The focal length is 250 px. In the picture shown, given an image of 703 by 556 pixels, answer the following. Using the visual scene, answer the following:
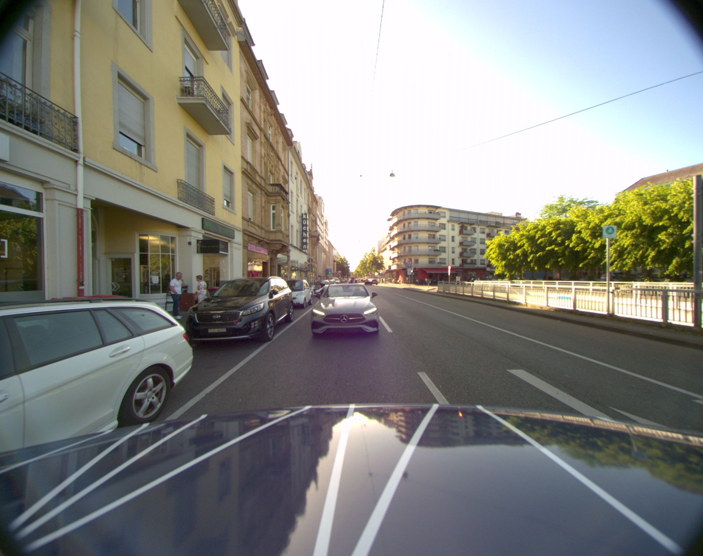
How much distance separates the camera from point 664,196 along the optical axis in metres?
16.8

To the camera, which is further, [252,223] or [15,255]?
[252,223]

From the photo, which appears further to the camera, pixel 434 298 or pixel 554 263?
pixel 554 263

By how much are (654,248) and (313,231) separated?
123 feet

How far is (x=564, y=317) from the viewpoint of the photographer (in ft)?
31.2

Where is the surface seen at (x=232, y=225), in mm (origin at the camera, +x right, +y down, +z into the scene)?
(-6779, -3078, 13858)

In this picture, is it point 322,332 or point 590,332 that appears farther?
point 590,332

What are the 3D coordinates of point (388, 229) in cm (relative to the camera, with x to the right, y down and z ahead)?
(1024, -1464, 7079)

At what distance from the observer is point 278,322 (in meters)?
8.71

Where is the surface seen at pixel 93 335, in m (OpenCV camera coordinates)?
(-2.57, 0.54, 2.45)

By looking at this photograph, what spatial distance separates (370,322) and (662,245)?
21208 millimetres

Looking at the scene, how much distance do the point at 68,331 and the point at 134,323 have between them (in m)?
0.67

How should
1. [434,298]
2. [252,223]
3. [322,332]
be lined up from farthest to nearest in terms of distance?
[434,298], [252,223], [322,332]

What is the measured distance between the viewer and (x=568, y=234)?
22.4 m

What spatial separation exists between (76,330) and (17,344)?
422mm

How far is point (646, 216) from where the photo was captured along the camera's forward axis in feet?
52.8

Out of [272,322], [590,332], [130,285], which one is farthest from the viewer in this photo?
[130,285]

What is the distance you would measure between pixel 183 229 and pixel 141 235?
137 cm

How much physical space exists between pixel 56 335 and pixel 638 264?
27390 mm

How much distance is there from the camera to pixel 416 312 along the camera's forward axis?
38.3 ft

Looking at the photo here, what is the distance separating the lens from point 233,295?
24.3 ft

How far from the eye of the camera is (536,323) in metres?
9.02

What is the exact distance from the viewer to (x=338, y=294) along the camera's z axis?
345 inches
